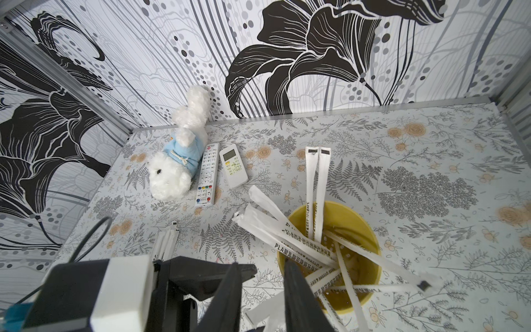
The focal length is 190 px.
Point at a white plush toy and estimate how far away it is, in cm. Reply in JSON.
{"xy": [174, 164], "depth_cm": 47.0}
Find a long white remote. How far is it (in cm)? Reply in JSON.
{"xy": [205, 195], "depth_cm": 47.9}
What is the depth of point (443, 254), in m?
0.303
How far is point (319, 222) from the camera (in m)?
0.247
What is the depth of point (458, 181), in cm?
34.7
